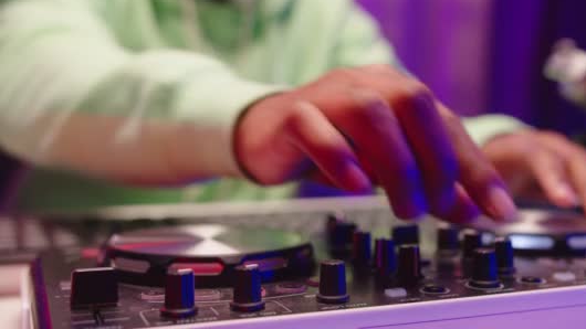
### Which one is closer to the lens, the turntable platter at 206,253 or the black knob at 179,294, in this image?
the black knob

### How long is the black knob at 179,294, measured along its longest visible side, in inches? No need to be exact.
about 1 inch

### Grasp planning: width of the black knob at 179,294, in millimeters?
about 13 millimeters

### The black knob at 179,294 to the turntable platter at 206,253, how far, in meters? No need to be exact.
about 0.08 meters

